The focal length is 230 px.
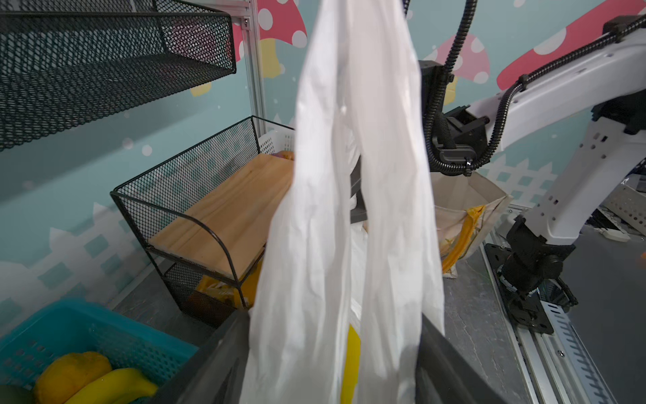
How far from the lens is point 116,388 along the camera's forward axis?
0.913 ft

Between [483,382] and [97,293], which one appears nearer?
[483,382]

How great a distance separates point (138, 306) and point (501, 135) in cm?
62.5

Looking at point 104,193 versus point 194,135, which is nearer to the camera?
point 104,193

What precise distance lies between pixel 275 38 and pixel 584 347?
0.960m

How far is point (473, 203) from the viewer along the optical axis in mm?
432

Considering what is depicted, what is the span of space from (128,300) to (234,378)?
495mm

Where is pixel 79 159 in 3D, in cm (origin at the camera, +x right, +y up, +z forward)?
(-39.1, 5.3, 35.6)

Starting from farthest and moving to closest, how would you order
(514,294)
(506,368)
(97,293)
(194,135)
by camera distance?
(194,135) → (514,294) → (97,293) → (506,368)

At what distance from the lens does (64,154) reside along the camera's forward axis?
33.8 cm

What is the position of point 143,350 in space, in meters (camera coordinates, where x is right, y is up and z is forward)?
(-0.237, -0.187, 0.291)

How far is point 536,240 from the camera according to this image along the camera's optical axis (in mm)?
407

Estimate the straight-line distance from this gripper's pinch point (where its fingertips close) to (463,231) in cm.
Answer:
35.4

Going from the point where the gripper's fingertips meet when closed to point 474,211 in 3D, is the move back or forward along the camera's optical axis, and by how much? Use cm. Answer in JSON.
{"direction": "forward", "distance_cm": 24.5}

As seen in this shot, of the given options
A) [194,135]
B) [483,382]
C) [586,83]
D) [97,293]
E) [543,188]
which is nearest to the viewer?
[483,382]

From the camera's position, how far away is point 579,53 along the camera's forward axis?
25.1cm

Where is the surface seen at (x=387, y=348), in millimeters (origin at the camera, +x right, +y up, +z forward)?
(20, -47, 74)

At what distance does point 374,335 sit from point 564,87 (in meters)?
0.348

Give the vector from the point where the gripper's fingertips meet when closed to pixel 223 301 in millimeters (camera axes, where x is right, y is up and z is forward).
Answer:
(-155, -99, 245)

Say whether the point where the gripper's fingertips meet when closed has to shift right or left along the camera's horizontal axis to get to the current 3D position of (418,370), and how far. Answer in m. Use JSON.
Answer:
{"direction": "right", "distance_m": 0.031}

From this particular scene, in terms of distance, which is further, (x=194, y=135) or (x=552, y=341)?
(x=194, y=135)

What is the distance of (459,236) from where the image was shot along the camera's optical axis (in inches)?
15.94

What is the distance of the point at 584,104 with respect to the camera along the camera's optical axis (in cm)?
26.9

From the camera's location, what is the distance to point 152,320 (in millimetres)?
395

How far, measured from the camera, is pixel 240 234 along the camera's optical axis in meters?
0.338

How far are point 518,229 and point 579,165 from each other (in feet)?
0.482

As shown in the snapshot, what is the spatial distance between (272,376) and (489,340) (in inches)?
19.22
